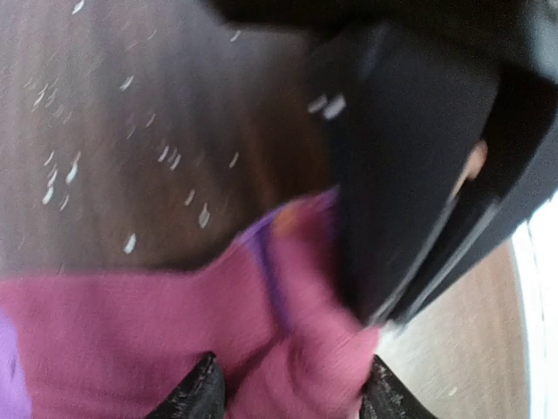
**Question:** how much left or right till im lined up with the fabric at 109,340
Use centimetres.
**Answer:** 6.5 centimetres left

